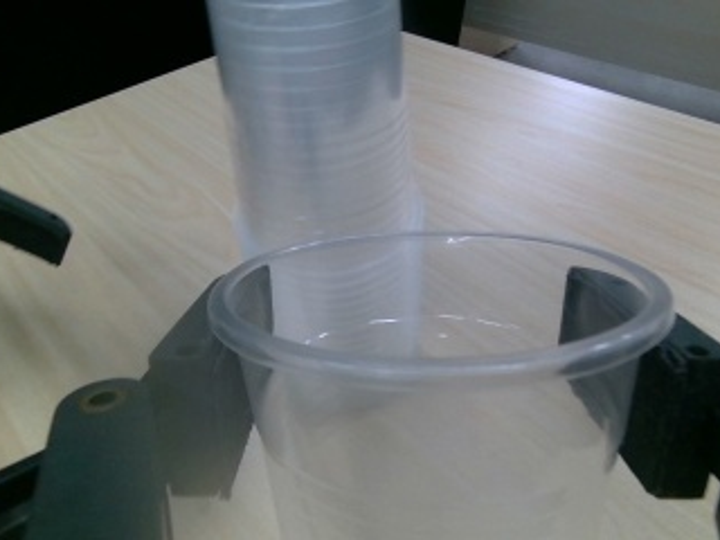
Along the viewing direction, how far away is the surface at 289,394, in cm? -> 6.6 cm.
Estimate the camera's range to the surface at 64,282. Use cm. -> 29.8 cm.
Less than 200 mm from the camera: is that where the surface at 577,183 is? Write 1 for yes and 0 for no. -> 0
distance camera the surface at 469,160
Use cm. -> 36.7 cm.
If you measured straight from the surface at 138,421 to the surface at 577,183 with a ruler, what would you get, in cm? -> 34.1 cm.
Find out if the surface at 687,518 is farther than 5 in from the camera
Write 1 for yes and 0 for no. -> 1
